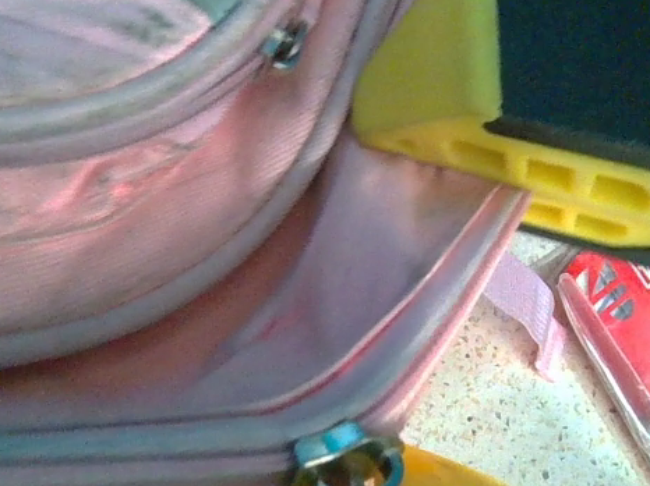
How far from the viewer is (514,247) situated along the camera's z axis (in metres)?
0.247

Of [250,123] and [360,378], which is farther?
[250,123]

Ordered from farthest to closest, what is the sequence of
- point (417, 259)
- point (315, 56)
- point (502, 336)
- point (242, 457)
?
point (502, 336) > point (315, 56) > point (417, 259) > point (242, 457)

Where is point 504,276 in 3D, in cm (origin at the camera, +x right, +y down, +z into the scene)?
(7.9, 1.5, 23.7)

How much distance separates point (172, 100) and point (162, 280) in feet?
0.099

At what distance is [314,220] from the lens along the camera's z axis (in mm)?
104

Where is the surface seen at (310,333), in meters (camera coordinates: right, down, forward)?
(-0.002, 0.014, 0.085)

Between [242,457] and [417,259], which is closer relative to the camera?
[242,457]

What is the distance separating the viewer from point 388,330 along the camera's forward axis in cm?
8.2

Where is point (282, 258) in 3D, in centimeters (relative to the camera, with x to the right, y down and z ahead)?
(-0.8, 0.3, 10.0)

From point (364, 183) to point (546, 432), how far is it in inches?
7.00

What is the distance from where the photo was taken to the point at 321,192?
107mm

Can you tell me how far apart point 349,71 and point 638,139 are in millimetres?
60

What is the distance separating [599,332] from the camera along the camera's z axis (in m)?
0.236

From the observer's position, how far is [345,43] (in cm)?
11.3

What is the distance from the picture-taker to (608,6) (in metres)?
0.077

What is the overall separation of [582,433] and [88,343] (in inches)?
8.78

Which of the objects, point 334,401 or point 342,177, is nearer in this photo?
point 334,401

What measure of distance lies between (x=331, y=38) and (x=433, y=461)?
0.083 metres

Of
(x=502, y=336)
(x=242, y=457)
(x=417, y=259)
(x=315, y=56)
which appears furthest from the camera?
(x=502, y=336)

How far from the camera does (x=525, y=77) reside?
0.256ft

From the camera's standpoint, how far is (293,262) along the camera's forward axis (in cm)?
9.9

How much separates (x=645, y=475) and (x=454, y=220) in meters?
0.223
